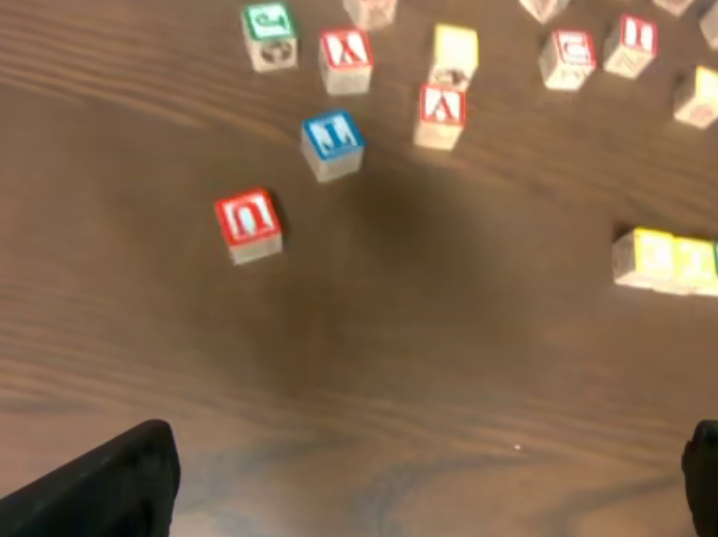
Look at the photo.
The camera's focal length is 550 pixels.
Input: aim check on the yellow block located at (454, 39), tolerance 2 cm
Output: no
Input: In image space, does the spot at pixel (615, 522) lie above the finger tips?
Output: no
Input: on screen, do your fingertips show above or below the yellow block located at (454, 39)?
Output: below
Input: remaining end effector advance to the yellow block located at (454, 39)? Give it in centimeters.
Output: 34.4 cm
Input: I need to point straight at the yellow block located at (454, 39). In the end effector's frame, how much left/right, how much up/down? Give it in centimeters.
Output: 1.9 cm to the right, 4.3 cm up
